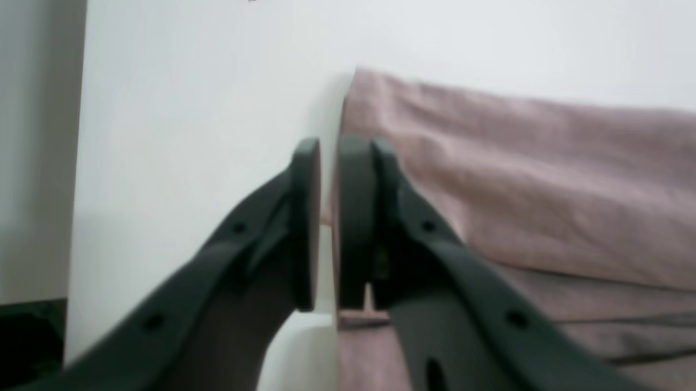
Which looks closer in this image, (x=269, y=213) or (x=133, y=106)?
(x=269, y=213)

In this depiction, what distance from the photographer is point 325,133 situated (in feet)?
0.889

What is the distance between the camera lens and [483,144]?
0.814ft

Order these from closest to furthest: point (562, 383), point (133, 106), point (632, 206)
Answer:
point (562, 383)
point (632, 206)
point (133, 106)

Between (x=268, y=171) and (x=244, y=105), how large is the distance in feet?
0.175

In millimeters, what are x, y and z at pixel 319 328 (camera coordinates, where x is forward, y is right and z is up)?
(259, -18, -85)

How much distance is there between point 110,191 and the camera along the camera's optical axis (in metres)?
0.309

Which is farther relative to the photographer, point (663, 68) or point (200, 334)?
point (663, 68)

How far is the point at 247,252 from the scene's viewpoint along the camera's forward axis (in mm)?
79

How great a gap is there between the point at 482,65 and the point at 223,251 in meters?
0.227

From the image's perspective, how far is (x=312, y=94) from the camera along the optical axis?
0.277 metres

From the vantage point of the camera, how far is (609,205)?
0.742 feet

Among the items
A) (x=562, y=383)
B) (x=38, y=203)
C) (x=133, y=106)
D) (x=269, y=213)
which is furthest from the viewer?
(x=38, y=203)

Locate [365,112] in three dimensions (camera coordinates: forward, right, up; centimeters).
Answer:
(26.3, 1.1, 5.4)

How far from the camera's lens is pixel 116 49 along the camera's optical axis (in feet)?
1.070

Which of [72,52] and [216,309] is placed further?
[72,52]

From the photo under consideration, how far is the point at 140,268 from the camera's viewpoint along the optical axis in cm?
29.7

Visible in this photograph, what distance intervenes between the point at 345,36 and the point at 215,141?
0.392ft

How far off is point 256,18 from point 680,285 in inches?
12.27

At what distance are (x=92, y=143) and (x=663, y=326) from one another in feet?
1.318

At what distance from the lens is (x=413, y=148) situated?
0.254 m

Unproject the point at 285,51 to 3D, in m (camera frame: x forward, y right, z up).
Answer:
(0.285, -0.045, 0.103)

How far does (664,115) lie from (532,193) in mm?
82
